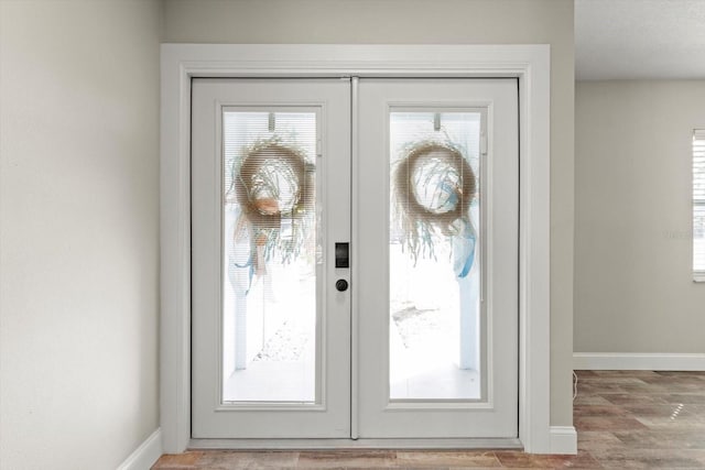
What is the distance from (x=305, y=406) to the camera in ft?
9.32

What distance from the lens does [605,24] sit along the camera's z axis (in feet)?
11.4

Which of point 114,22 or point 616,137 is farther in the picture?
point 616,137

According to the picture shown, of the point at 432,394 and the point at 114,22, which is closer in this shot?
the point at 114,22

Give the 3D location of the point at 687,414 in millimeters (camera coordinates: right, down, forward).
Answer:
(2225, 1191, 3469)

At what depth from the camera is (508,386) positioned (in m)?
2.84

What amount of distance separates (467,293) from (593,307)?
237 cm

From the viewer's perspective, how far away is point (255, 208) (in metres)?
2.84

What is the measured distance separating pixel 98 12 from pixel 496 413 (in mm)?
2698

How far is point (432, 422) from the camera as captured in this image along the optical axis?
2.84 m

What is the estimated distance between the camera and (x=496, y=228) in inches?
111

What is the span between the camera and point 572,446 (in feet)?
9.09

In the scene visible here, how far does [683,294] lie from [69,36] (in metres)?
4.99

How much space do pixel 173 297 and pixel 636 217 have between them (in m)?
3.97

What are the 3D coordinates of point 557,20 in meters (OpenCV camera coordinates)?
(1.08, -1.13, 2.76)

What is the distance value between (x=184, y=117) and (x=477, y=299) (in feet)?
6.08

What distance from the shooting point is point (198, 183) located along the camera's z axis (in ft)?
9.27

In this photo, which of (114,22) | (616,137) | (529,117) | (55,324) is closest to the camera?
(55,324)

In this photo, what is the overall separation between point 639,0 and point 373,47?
5.58 ft

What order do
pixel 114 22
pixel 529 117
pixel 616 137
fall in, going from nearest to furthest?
pixel 114 22 < pixel 529 117 < pixel 616 137

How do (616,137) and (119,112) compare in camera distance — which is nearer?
(119,112)

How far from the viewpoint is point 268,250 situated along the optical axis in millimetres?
2840

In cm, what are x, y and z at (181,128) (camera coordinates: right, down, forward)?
(-90, -56, 275)
